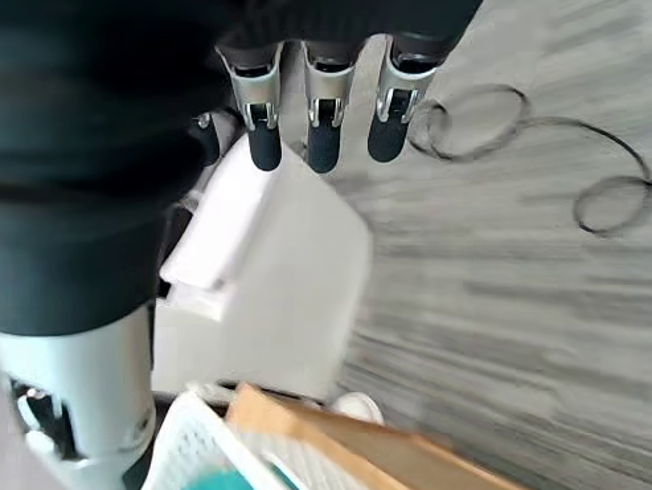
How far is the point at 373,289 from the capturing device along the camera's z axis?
3.205 ft

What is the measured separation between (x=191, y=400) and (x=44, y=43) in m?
0.36

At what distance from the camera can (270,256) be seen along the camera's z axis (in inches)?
32.27

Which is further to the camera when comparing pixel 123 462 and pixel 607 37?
pixel 607 37

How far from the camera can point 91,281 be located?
0.06 meters

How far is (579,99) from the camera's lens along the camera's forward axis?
802 mm

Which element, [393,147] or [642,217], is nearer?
[393,147]

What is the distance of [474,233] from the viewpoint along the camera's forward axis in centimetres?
84.1

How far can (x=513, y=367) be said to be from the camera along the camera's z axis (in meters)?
0.69

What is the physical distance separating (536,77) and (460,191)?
0.849 feet

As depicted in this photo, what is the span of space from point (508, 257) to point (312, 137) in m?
0.69

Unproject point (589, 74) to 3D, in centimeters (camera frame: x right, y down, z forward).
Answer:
(46.5, -30.2, 81.0)

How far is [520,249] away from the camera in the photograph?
0.76 m

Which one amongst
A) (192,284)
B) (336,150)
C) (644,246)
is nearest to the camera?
(336,150)

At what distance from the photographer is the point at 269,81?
0.13 m

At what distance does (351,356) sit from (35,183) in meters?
0.94

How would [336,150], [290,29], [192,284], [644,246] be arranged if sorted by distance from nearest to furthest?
[290,29]
[336,150]
[644,246]
[192,284]

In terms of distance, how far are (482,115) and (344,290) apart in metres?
0.48

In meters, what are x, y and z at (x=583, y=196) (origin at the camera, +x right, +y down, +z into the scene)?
(0.411, -0.076, 0.723)

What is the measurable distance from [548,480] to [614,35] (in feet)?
2.46

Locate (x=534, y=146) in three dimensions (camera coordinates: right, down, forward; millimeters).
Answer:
(383, -181, 827)

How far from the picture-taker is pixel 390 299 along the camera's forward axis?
0.93 m

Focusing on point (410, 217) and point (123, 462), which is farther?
point (410, 217)
